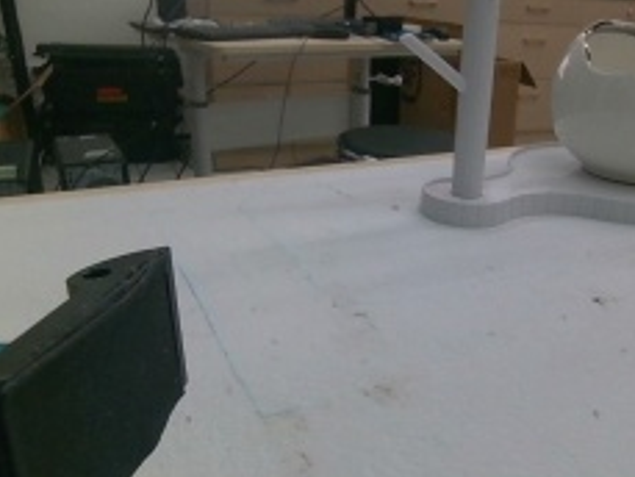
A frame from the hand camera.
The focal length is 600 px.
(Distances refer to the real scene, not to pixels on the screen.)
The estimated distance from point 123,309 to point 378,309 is 7.9 in.
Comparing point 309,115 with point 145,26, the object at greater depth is point 309,115.
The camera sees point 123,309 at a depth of 3.1 in.
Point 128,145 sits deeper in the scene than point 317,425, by 101.4 in.
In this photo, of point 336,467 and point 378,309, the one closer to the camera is point 336,467.
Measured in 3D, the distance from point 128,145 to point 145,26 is 41.1 in.
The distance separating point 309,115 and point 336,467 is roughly 79.6 in.
